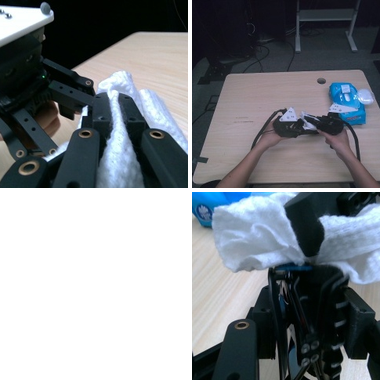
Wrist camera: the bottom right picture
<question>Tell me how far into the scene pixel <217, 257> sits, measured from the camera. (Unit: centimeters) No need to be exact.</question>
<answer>26</answer>
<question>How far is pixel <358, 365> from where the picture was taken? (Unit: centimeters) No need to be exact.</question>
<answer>15</answer>
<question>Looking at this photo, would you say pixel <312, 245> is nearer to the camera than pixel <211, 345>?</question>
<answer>Yes</answer>
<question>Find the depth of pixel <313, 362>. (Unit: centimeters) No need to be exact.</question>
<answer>8</answer>
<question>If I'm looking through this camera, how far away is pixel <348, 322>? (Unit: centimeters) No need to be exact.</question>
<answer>8</answer>
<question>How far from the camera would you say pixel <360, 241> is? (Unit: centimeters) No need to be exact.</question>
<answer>8</answer>
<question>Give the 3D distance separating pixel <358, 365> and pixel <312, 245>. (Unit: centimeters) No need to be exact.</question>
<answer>13</answer>
